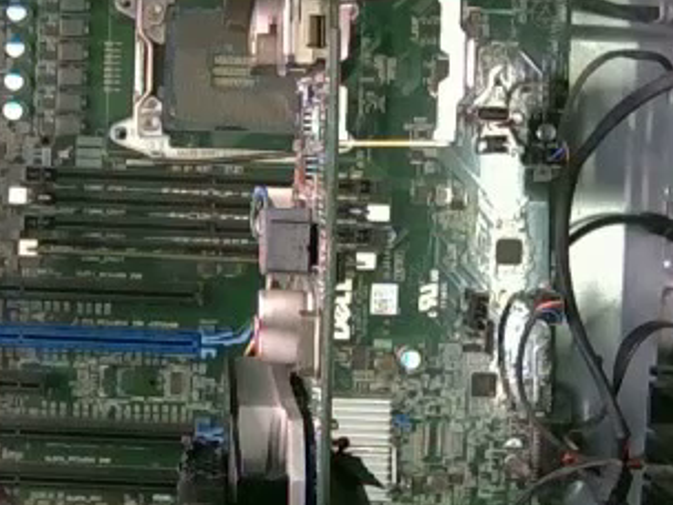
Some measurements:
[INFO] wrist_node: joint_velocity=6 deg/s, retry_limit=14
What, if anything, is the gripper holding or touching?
No gripper can be clearly identified in the view, so nothing is plainly seen being held or touched.
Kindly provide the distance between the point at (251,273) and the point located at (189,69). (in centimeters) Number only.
9.0
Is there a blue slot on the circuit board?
Yes, there is.
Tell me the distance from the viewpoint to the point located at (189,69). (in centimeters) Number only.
36.1
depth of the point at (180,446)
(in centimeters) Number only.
37.5
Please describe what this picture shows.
The picture shows the inside of a computer, with a green motherboard carrying several slots and chips, a vertical board seen edge-on in front of it, and black cables along the metal case on the right.
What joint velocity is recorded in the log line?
6 deg/s
